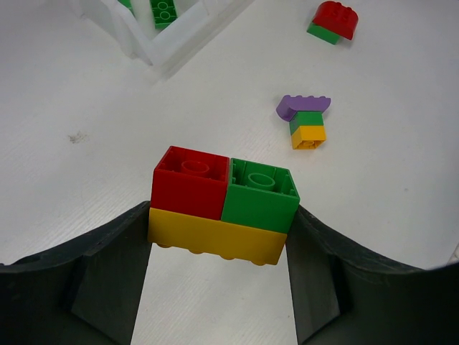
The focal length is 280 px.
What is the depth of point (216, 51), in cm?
38.5
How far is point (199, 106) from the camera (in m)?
0.359
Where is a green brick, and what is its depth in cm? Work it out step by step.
Position in the image: (262, 200)
Opposite edges: (228, 189), (299, 203)
Size in pixels = √((299 - 228)² + (203 - 189)²) = 72 px
Actual size ≈ 3.1 cm
Distance = focal length × actual size / size in pixels = 280 × 3.1 / 72 = 12.1 cm
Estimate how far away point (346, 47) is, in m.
0.421
